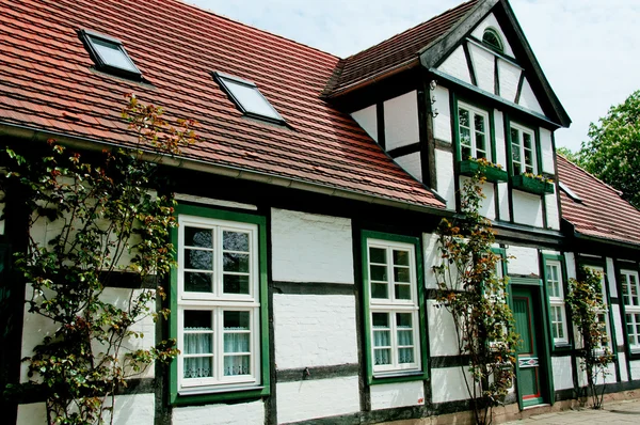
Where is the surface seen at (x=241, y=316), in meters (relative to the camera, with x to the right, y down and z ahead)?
(-0.88, 1.17, 7.45)

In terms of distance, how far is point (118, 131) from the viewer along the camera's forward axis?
22.0 ft

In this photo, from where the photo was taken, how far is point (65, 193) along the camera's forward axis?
6121 millimetres

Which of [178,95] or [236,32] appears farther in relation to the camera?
[236,32]

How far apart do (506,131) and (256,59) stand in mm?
4610

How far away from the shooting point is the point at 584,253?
43.1ft

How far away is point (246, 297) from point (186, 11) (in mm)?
6507

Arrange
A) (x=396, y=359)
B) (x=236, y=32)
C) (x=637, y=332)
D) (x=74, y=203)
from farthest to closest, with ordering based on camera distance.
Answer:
(x=637, y=332) → (x=236, y=32) → (x=396, y=359) → (x=74, y=203)

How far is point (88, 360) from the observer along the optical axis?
5820mm

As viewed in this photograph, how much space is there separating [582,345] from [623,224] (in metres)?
3.69

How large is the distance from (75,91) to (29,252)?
210 cm

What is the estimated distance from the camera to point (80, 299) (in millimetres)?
5812

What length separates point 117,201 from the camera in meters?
6.16

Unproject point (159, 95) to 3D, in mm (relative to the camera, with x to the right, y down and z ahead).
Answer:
(-1991, -1448, 8227)

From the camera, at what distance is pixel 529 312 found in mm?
11672

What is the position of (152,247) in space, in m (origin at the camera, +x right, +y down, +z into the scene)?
(-1.62, 0.33, 6.39)

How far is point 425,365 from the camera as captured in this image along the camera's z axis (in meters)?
9.23

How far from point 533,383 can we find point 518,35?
6466 mm

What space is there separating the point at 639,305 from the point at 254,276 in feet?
34.5

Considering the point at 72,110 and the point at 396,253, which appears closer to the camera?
the point at 72,110

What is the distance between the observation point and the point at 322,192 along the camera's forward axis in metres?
8.11

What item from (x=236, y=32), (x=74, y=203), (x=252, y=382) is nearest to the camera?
(x=74, y=203)

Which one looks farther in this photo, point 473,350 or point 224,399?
point 473,350
